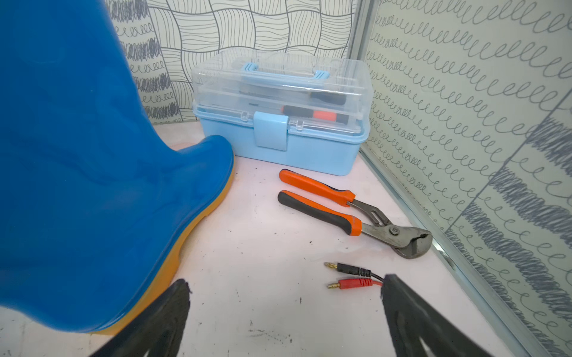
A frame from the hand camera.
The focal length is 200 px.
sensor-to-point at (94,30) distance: 13 cm.
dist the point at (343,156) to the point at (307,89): 11 cm.
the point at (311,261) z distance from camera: 23 cm.
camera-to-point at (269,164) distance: 34 cm.
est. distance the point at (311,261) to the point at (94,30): 26 cm.
